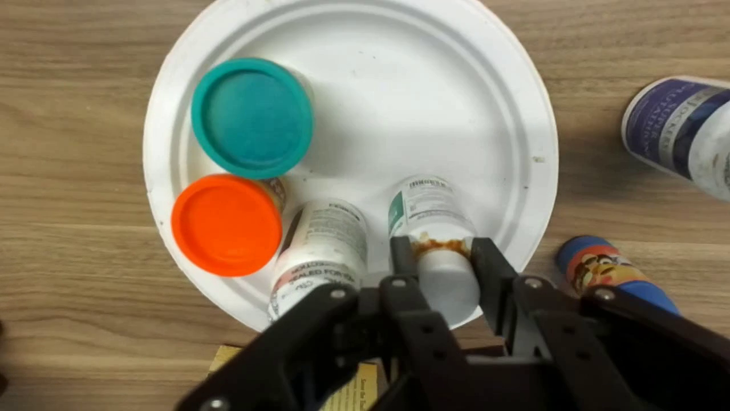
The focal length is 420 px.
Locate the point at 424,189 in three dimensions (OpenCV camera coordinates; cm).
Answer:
(3.0, -1.0, 21.8)

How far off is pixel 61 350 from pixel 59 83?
0.630 ft

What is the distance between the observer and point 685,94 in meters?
0.187

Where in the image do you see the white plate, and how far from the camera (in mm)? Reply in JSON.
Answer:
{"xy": [398, 113], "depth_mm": 224}

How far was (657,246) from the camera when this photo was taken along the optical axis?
254 millimetres

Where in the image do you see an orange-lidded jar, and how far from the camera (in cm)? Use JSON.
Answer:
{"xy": [227, 226], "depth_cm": 19.6}

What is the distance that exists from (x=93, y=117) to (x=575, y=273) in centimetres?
28.2

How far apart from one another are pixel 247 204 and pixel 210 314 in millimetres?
130

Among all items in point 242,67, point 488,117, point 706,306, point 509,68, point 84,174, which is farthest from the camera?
point 706,306

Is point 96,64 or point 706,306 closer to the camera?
point 96,64

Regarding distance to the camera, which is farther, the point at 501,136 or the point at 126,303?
the point at 126,303

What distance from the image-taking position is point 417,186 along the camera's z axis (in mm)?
223

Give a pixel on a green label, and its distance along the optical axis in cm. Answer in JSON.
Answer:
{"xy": [427, 200], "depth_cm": 20.4}

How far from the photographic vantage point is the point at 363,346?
0.120 metres

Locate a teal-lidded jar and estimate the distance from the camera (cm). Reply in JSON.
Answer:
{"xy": [252, 117], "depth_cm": 17.7}

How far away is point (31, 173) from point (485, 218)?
0.267m

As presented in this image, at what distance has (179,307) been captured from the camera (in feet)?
0.924

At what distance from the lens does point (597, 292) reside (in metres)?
0.120

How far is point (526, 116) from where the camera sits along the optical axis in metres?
0.206

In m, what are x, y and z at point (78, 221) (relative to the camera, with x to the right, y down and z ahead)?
(-0.177, 0.008, 0.257)

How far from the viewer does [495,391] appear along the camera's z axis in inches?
3.29
